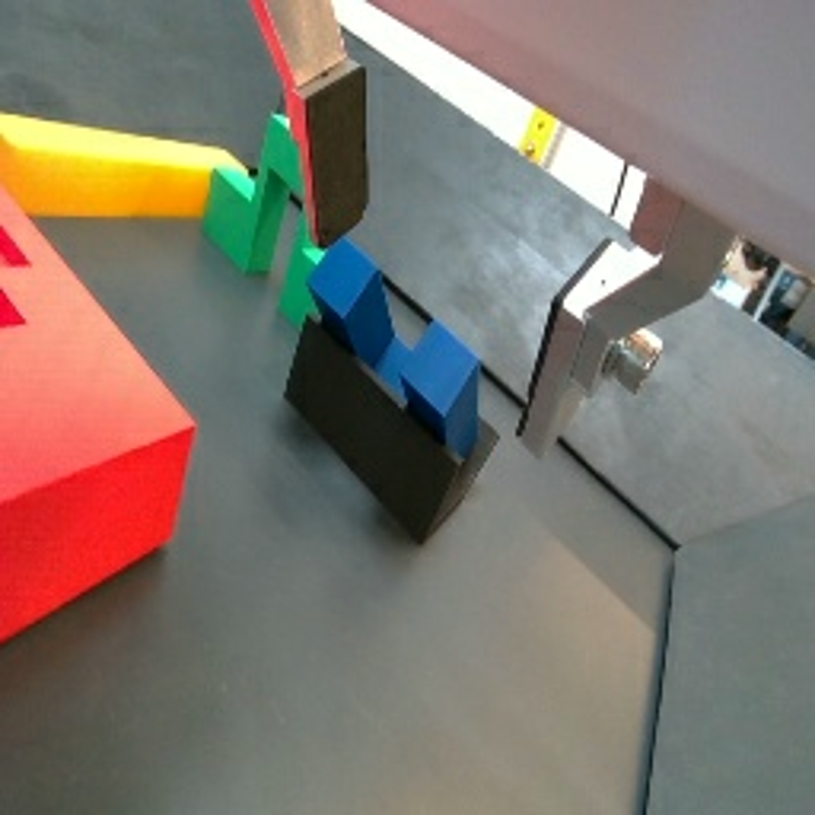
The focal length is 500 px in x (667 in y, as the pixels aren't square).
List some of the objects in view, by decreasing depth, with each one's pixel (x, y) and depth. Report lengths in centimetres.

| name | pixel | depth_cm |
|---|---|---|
| yellow block | [542, 128] | 61.0 |
| green plastic block | [243, 214] | 41.0 |
| green plastic block | [307, 256] | 38.2 |
| yellow block | [52, 170] | 33.5 |
| black block holder | [418, 479] | 28.7 |
| blue plastic block | [348, 291] | 27.5 |
| blue plastic block | [440, 377] | 25.4 |
| red box | [97, 447] | 16.6 |

